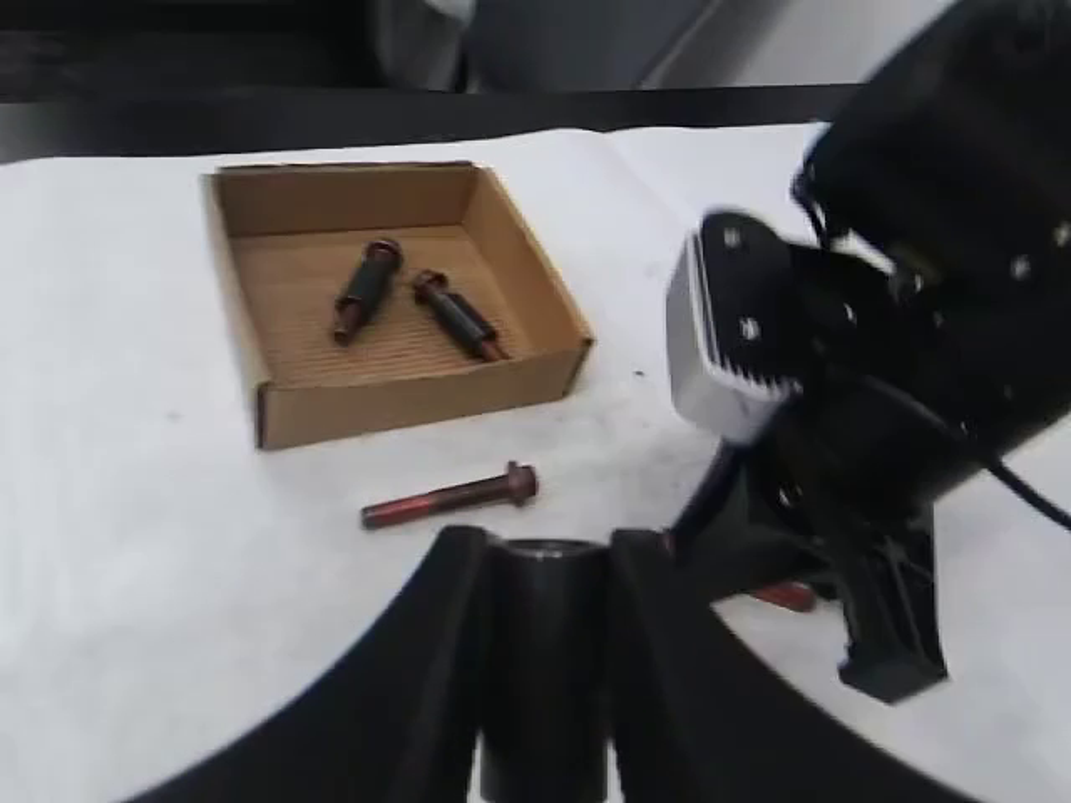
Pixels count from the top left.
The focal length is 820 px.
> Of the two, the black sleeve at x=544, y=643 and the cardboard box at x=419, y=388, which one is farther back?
The cardboard box is deeper.
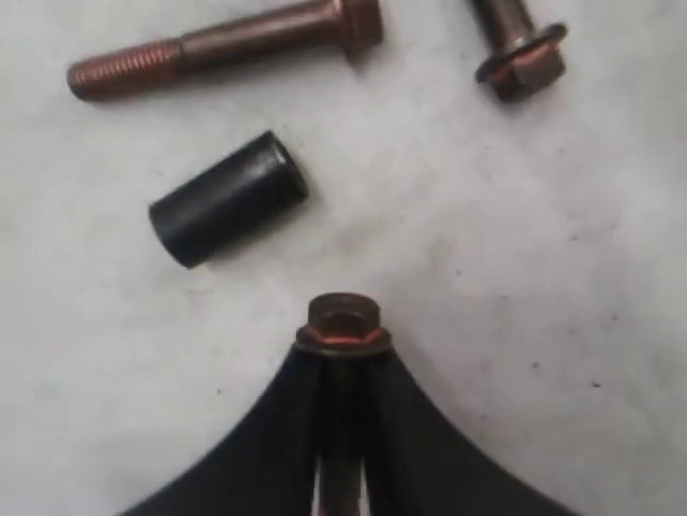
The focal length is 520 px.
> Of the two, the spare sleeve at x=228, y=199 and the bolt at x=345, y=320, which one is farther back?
The spare sleeve is deeper.
